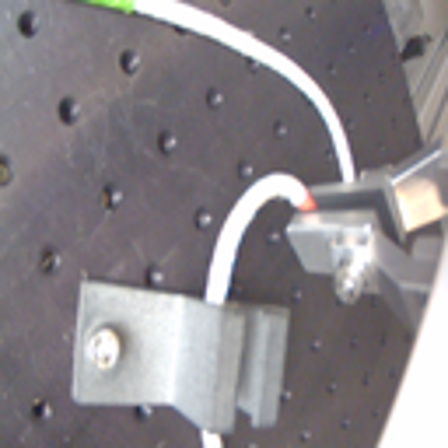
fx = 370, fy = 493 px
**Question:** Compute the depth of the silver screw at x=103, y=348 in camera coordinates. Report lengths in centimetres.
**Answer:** Roughly 10.0 cm from the viewpoint.

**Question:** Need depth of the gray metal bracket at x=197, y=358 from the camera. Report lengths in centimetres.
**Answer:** Close to 10.7 cm.

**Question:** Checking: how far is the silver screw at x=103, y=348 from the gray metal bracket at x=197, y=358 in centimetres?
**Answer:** approx 2.8 cm

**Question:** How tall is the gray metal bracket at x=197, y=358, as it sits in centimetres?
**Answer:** Its top is 2.7 cm up.

